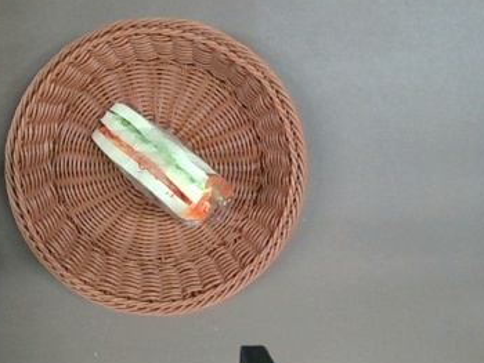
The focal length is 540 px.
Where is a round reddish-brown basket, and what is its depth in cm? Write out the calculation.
Position in the image: (49, 231)
Endpoints: (4, 166), (306, 166)
Size in the image = 306 - 4 = 302 px
True size ≈ 29.4 cm
Distance = focal length · true size / size in the image = 540 · 29.4 / 302 = 52.6 cm
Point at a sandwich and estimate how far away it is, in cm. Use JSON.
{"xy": [163, 163], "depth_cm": 47.2}
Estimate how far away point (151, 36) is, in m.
0.51
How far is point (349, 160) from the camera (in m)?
0.58
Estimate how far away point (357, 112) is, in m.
0.57
